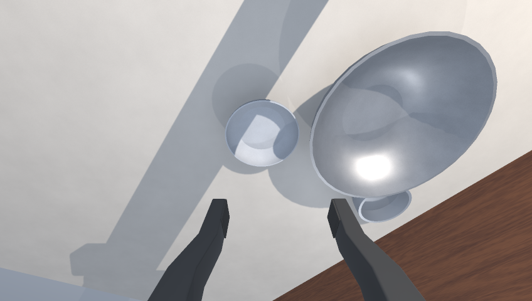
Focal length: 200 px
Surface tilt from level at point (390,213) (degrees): 88
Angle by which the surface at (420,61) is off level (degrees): 43
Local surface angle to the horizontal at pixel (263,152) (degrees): 34
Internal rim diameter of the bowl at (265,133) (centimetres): 8.4
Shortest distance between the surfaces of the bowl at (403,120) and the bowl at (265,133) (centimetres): 1.5
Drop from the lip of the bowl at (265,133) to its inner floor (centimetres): 1.9
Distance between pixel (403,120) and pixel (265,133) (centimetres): 17.7
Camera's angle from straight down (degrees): 33
